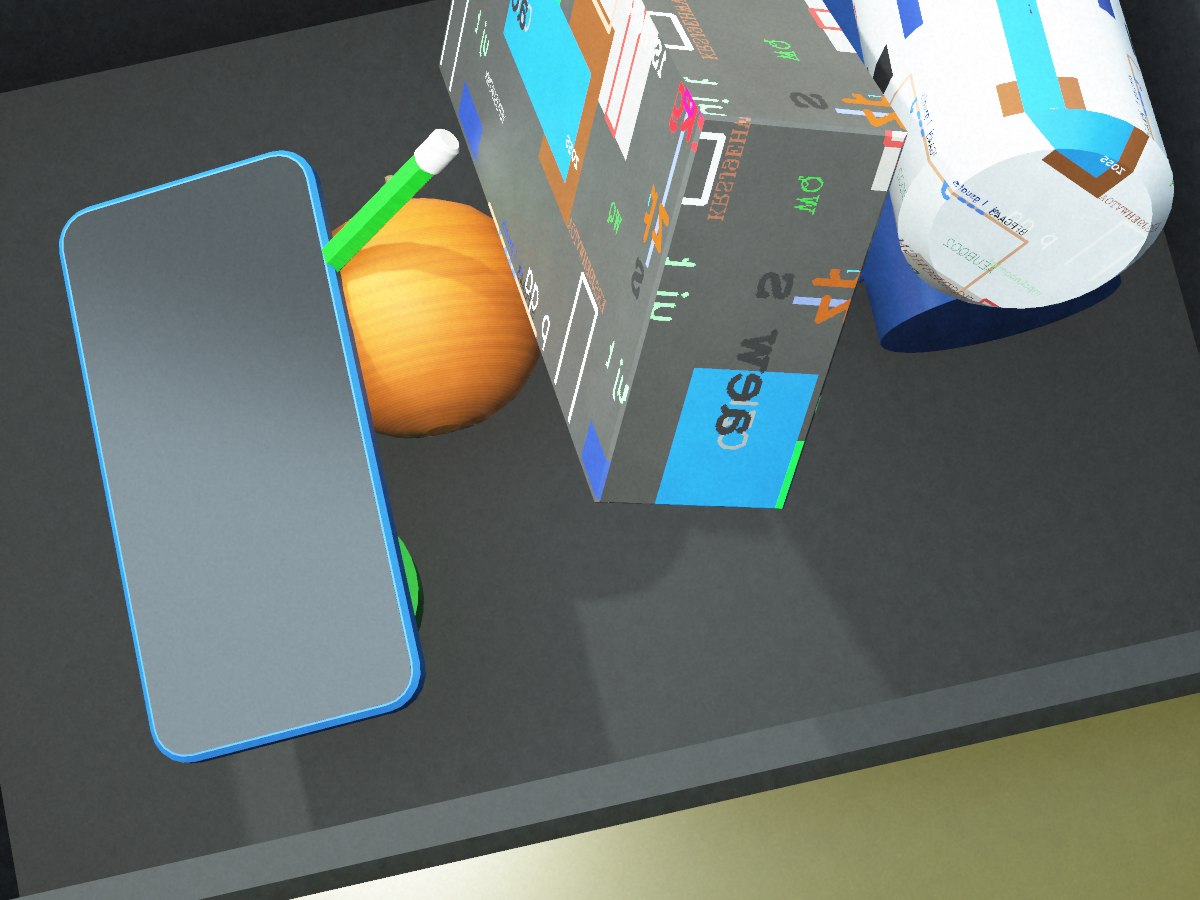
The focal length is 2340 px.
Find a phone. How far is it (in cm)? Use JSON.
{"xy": [239, 461], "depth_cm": 61.1}
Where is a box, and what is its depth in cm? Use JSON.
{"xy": [677, 222], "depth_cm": 44.3}
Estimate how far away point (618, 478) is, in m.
0.478
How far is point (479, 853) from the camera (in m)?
0.636
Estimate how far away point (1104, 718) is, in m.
0.662
